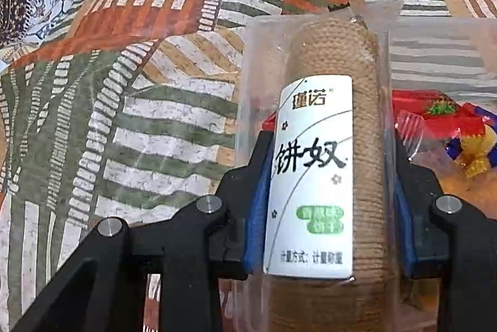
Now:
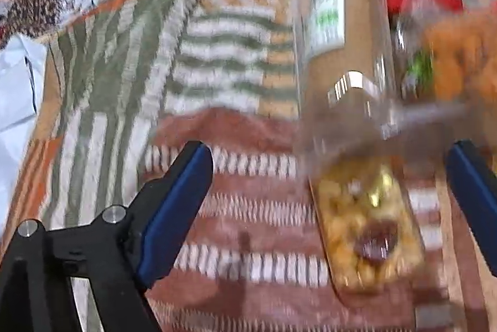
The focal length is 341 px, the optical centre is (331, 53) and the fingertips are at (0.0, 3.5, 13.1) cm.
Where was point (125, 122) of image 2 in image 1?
[56, 220]
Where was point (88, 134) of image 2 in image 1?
[20, 222]
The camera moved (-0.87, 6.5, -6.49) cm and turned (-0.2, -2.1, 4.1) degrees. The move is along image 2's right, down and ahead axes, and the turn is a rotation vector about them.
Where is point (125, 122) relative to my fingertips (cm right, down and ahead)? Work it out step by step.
Same point in image 1: (56, 220)
Lens distortion: too large to triangulate
Depth ≈ 21.1 cm
Right of the camera ≈ -14.9 cm
Down from the camera ≈ 5.0 cm
From the fingertips = (right, down, depth) - fingertips = (-14.9, 5.0, 21.1) - (0.0, 3.5, 13.1) = (-14.9, 1.5, 8.0) cm
Between the fingers? no
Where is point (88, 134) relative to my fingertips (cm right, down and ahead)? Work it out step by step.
Same point in image 1: (20, 222)
Lens distortion: too large to triangulate
Depth ≈ 20.6 cm
Right of the camera ≈ -18.5 cm
Down from the camera ≈ 6.1 cm
From the fingertips = (right, down, depth) - fingertips = (-18.5, 6.1, 20.6) - (0.0, 3.5, 13.1) = (-18.5, 2.6, 7.5) cm
Between the fingers? no
